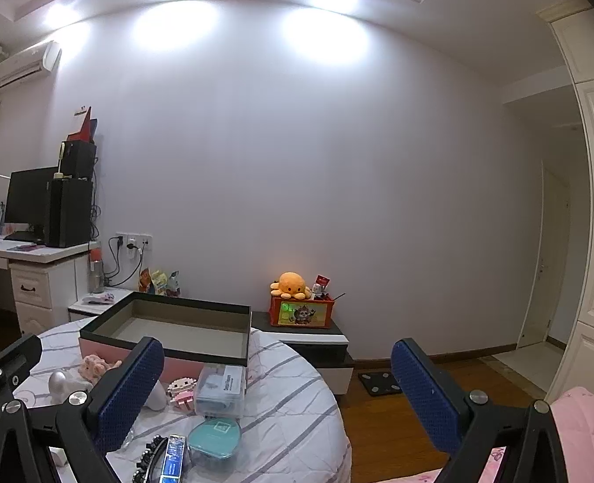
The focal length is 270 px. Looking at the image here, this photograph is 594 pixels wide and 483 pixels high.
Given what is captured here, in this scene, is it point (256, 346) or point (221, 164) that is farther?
point (221, 164)

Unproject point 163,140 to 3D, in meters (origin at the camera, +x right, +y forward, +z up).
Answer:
(-0.763, 1.371, 0.603)

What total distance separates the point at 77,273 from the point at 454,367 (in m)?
2.717

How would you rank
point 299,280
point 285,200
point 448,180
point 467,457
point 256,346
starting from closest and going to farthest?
point 467,457 → point 256,346 → point 299,280 → point 285,200 → point 448,180

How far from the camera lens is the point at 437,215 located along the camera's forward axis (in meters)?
1.743

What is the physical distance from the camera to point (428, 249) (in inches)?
68.99

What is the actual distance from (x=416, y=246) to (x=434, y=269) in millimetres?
246

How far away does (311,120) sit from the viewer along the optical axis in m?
1.522

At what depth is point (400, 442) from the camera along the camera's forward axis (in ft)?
3.230

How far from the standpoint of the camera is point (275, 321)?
1.380m

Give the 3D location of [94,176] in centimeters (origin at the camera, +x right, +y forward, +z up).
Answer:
(-122.7, 129.8, 43.2)

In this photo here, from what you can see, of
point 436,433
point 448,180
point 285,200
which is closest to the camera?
point 436,433

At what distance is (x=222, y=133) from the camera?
1435 mm

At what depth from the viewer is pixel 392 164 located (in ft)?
5.393

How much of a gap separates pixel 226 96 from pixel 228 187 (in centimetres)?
56.3

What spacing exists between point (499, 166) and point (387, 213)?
4.367 ft

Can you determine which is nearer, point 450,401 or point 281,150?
point 450,401

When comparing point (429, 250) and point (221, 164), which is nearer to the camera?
point (221, 164)

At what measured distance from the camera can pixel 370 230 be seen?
1.655 metres

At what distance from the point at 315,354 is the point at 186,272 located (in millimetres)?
851

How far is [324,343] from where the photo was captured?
4.113ft

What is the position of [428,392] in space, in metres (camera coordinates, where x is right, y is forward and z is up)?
(0.046, 0.074, -0.049)

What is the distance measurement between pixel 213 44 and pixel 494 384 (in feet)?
10.279
